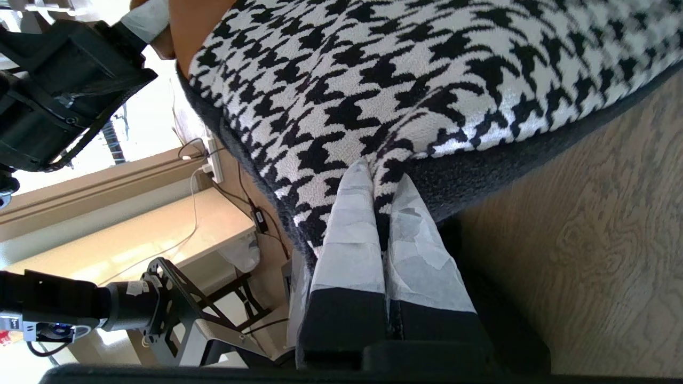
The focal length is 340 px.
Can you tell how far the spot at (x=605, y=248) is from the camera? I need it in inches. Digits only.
19.9
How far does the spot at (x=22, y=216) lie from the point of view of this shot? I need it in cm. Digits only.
127.4
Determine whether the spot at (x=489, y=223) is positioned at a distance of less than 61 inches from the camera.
Yes
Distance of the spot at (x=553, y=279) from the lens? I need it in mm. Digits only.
583
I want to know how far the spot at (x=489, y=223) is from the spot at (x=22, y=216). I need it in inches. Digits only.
62.6
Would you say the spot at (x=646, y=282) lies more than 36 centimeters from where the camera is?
Yes
